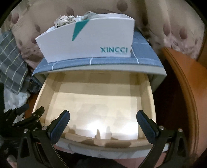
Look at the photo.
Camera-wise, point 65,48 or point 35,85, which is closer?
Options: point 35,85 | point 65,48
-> point 65,48
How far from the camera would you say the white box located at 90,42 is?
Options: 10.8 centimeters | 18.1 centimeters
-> 18.1 centimeters
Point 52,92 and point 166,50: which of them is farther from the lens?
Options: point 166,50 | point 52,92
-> point 52,92
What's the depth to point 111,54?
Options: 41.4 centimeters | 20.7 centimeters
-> 20.7 centimeters
